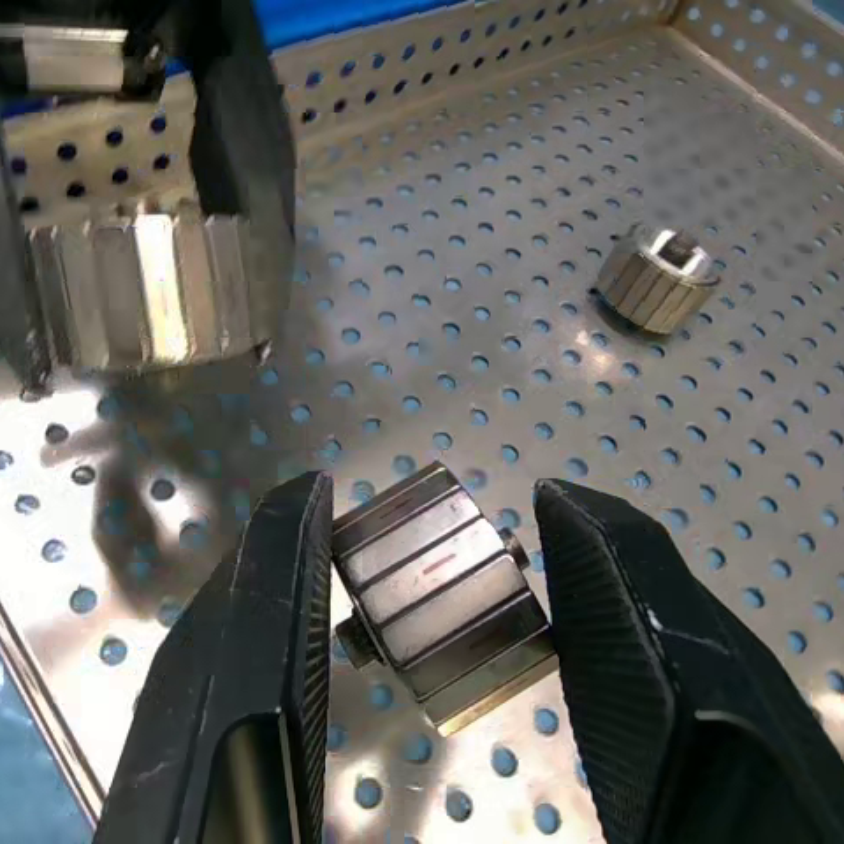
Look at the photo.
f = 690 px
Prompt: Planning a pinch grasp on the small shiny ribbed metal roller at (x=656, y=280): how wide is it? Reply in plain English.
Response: 0.033 meters

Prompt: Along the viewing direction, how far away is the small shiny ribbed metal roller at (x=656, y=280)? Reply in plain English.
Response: The depth is 0.220 meters.

